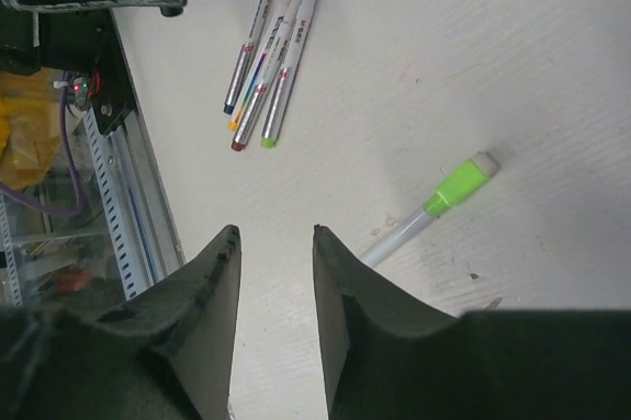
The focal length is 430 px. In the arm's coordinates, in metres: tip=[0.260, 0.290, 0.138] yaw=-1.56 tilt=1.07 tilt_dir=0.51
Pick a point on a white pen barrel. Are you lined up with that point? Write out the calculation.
White pen barrel: at (419, 219)
Where the gripper would land if lowered straight down: (417, 215)
Error right in the image ~ 0.001 m
Error up in the image ~ -0.002 m
Image right, in the arm's axes = (cos(yaw), sin(yaw)) = (cos(-1.56), sin(-1.56)) = (0.011, -1.000)
Image up, in the arm's axes = (-sin(yaw), cos(yaw)) = (1.000, 0.011)
Move = error right * image right + error up * image up = 0.001 * (0.011, -1.000) + (-0.002) * (1.000, 0.011) = (-0.002, -0.001) m
New position = tip + move = (0.260, 0.290) + (-0.002, -0.001) = (0.258, 0.289) m
Distance to move = sqrt((-0.002)**2 + (-0.001)**2) = 0.002 m
Lined up (within 0.02 m)? 0.002 < 0.02, so yes
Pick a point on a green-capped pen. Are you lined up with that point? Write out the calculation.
Green-capped pen: at (475, 170)
Where the gripper would land if lowered straight down: (417, 215)
Error right in the image ~ 0.033 m
Error up in the image ~ 0.025 m
Image right, in the arm's axes = (cos(yaw), sin(yaw)) = (cos(-1.56), sin(-1.56)) = (0.011, -1.000)
Image up, in the arm's axes = (-sin(yaw), cos(yaw)) = (1.000, 0.011)
Move = error right * image right + error up * image up = 0.033 * (0.011, -1.000) + 0.025 * (1.000, 0.011) = (0.025, -0.033) m
New position = tip + move = (0.260, 0.290) + (0.025, -0.033) = (0.285, 0.257) m
Distance to move = sqrt(0.025**2 + (-0.033)**2) = 0.041 m
Lined up (within 0.02 m)? 0.041 >= 0.02, so no
